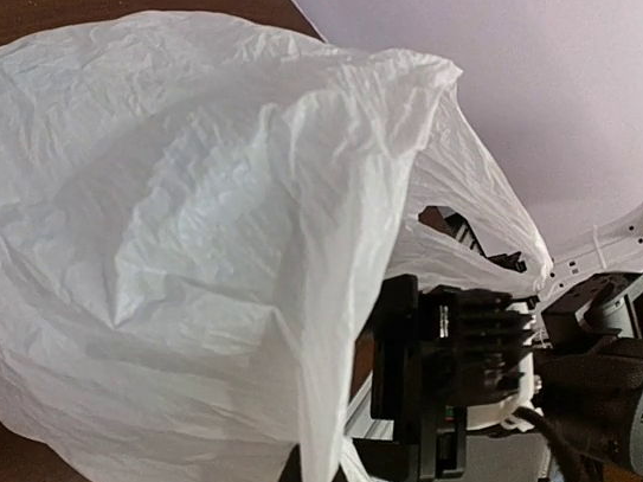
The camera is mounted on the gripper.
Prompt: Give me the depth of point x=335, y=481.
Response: 7.1 centimeters

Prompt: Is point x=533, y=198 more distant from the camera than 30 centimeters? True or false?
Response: True

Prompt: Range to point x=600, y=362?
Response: 15.7 centimeters

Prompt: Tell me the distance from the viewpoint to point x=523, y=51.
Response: 53.8 centimeters

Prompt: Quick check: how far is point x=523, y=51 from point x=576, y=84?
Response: 9.9 centimeters

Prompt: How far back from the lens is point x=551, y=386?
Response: 17.7 centimeters

